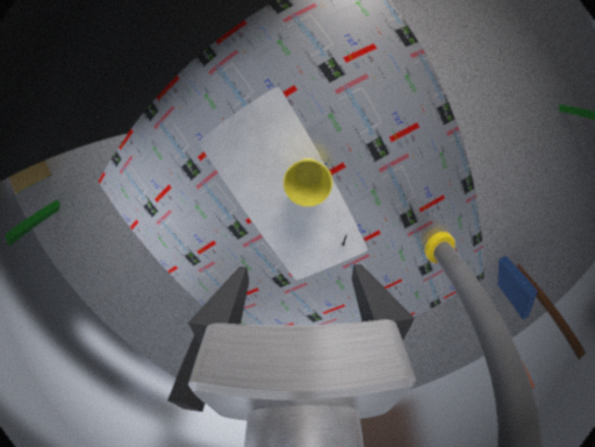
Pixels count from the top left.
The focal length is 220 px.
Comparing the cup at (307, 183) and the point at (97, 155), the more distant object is the point at (97, 155).
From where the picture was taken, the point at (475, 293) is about 31.8 centimeters away.
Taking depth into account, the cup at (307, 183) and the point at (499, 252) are 223.1 centimeters apart.
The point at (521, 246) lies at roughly 148.1 centimeters from the camera.
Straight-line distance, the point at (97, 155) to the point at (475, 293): 243.6 centimeters.
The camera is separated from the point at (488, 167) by 120.0 centimeters.
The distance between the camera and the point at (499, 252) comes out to 152.8 centimeters.
